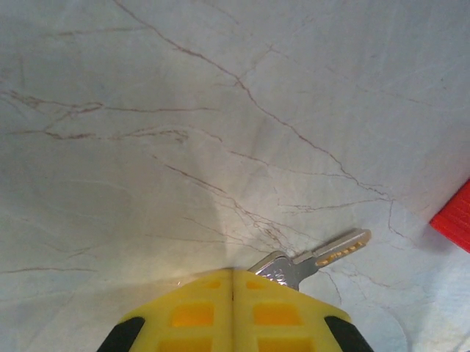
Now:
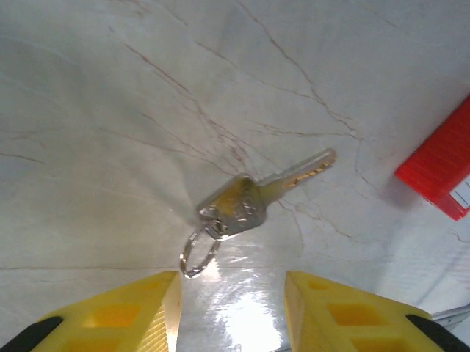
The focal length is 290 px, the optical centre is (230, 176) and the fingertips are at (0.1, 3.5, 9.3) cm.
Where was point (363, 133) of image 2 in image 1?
[394, 195]
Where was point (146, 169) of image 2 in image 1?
[187, 260]
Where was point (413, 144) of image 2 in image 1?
[445, 195]
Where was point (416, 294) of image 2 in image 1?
[464, 328]
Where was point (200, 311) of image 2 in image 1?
out of view
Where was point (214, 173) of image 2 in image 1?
[251, 253]
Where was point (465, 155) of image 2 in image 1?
out of view
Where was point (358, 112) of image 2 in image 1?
[388, 178]
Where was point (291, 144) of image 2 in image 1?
[323, 217]
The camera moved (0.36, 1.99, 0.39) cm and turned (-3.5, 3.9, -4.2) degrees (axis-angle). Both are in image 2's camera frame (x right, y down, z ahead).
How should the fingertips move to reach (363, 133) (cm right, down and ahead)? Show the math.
Same point in image 1: (394, 195)
Lens distortion: small
Corrected for the turn = (394, 195) rotated by (3.5, -3.9, 4.2) degrees = (367, 188)
Parallax in y = 188 - 133 = 55 px
Pixels from centre = 188 - 176 = 12 px
Depth = (focal length * move down - pixels from centre * move ahead) / parallax = (290 * 1.99 - 12 * 0.39) / 55 = (577.1 - 4.68) / 55 = 572.42 / 55 = 10.4 cm
Right of the camera = (x - centre x) * depth / focal length = (363 - 230) * 10.4 / 290 = 4.8 cm
Down from the camera = (y - centre y) * depth / focal length = (133 - 176) * 10.4 / 290 = -1.5 cm
Offset = (right, down, depth) - fingertips = (4.8, -1.5, 10.4) - (0.1, 3.5, 9.3) = (4.7, -5.0, 1.1) cm
Between the fingers? no
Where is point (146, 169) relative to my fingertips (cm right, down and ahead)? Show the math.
Same point in image 1: (187, 260)
Lens distortion: small
Corrected for the turn = (187, 260) rotated by (3.5, -3.9, 4.2) degrees = (162, 238)
Parallax in y = 238 - 169 = 69 px
Pixels from centre = 238 - 176 = 62 px
Depth = (focal length * move down - pixels from centre * move ahead) / parallax = (290 * 1.99 - 62 * 0.39) / 69 = (577.1 - 24.18) / 69 = 552.92 / 69 = 8.0 cm
Right of the camera = (x - centre x) * depth / focal length = (146 - 230) * 8.0 / 290 = -2.3 cm
Down from the camera = (y - centre y) * depth / focal length = (169 - 176) * 8.0 / 290 = -0.2 cm
Offset = (right, down, depth) - fingertips = (-2.3, -0.2, 8.0) - (0.1, 3.5, 9.3) = (-2.4, -3.7, -1.3) cm
Between the fingers? no
